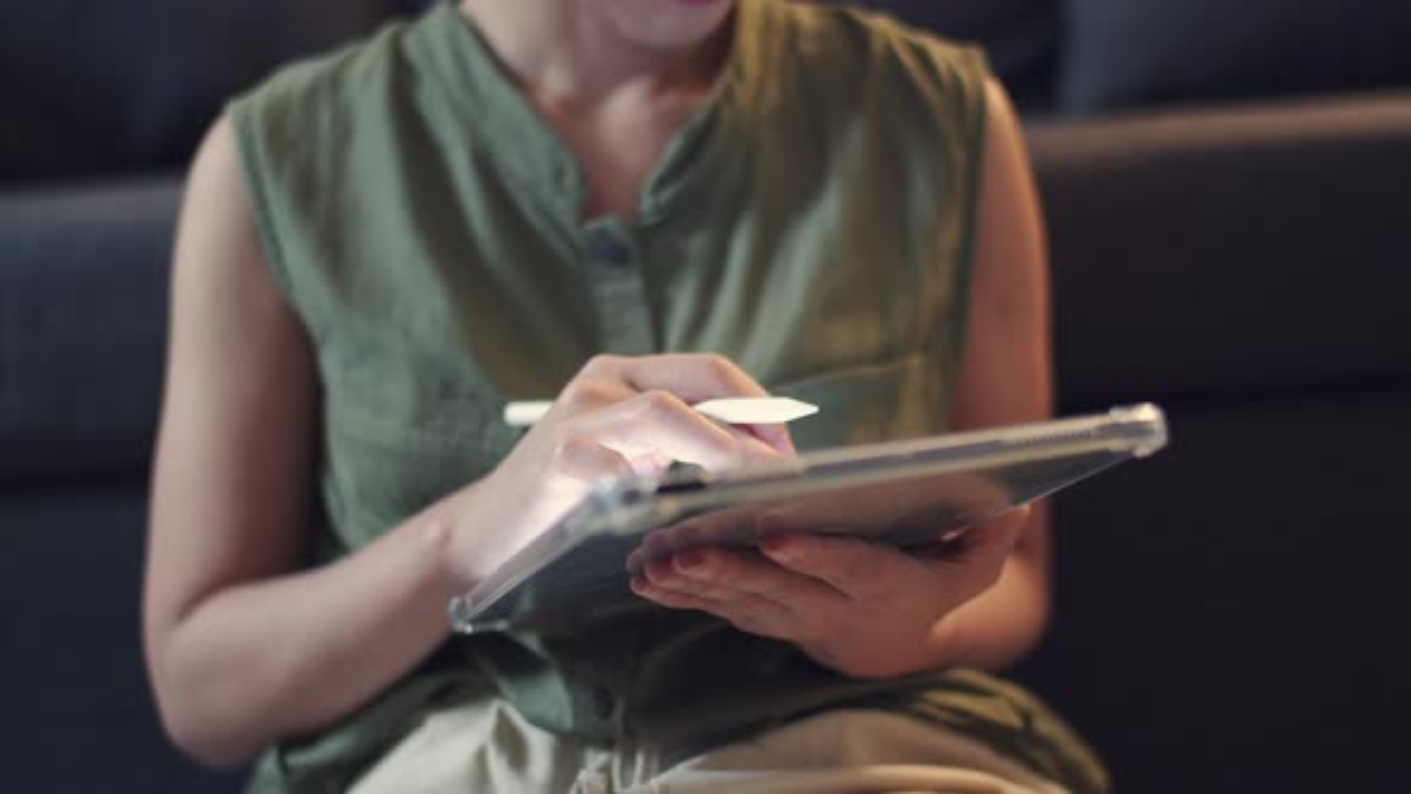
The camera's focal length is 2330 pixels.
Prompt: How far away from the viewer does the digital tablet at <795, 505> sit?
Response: 85.3 centimeters.

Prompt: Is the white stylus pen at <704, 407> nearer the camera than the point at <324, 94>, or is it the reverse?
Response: The white stylus pen at <704, 407>.

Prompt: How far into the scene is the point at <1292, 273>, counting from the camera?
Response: 136.7 centimeters.

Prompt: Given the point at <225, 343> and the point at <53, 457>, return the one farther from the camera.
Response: The point at <53, 457>.

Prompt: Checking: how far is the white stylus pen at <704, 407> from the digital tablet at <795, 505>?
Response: 8.8 centimeters.

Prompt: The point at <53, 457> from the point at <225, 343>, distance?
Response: 25.3 centimeters.

